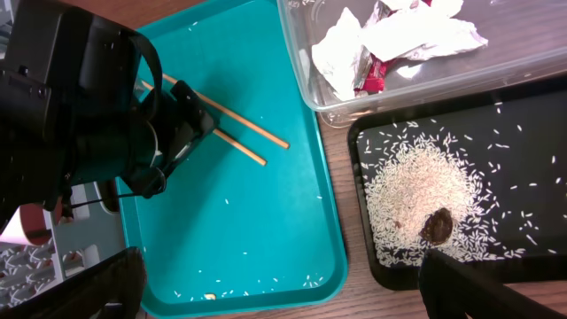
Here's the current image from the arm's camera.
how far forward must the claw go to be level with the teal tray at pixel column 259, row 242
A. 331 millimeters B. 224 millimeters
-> B
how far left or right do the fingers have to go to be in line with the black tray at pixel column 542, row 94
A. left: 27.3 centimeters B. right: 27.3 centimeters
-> B
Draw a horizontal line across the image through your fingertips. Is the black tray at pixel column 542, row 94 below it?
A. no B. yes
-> A
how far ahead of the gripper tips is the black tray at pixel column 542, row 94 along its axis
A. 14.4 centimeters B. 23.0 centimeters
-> B
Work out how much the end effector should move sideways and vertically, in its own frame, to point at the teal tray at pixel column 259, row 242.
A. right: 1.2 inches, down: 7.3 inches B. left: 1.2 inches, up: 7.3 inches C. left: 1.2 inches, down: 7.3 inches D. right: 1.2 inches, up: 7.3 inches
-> C
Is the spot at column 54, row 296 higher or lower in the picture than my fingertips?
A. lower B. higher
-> A
